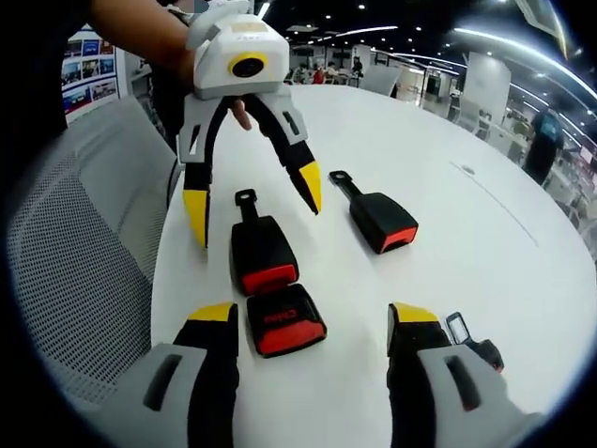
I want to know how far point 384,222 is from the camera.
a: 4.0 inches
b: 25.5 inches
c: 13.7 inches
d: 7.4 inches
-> d
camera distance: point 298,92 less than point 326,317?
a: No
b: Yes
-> a
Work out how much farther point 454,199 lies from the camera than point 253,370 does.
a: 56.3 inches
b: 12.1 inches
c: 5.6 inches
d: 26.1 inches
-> c
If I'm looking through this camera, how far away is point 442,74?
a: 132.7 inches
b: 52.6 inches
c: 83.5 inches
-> a
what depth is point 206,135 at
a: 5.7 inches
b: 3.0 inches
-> a
